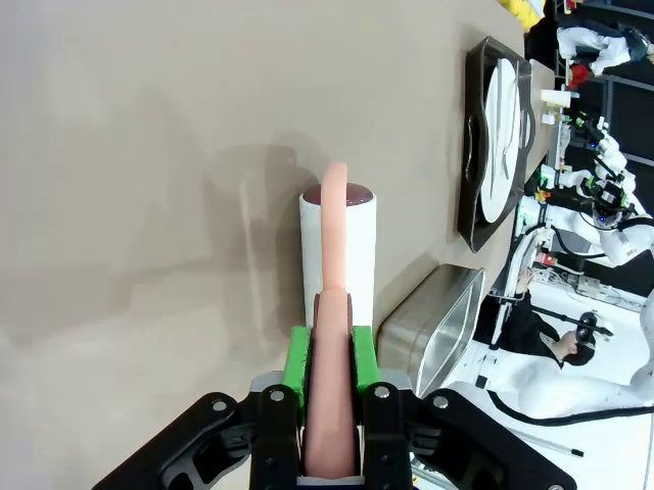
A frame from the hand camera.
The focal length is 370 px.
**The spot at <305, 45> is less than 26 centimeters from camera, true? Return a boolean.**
True

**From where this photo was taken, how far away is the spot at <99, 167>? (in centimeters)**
12.4 centimeters

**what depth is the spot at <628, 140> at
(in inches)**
114.8 inches

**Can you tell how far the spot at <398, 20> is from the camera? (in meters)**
0.255 meters

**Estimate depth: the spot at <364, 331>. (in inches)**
5.9 inches

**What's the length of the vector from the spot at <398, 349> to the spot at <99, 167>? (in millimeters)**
292 millimeters

